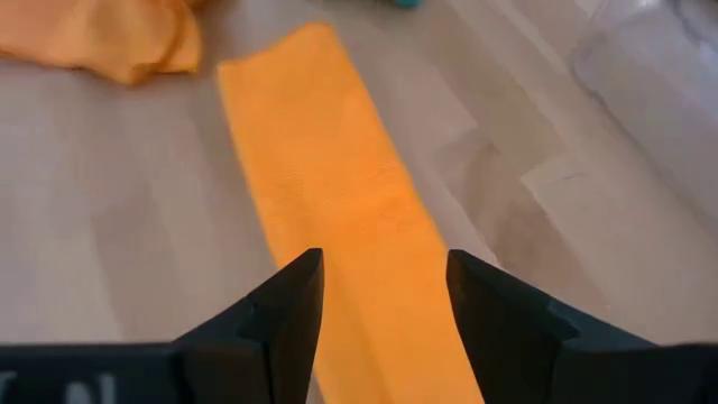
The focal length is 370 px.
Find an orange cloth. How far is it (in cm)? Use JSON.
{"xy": [338, 202], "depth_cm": 24.6}
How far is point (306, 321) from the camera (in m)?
0.081
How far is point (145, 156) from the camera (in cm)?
27.6
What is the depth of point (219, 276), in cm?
24.6
